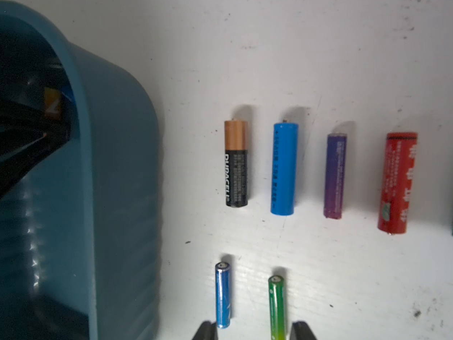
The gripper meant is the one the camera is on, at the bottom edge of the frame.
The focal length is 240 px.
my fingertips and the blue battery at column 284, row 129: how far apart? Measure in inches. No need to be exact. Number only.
4
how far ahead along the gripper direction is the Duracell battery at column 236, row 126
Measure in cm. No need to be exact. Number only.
8
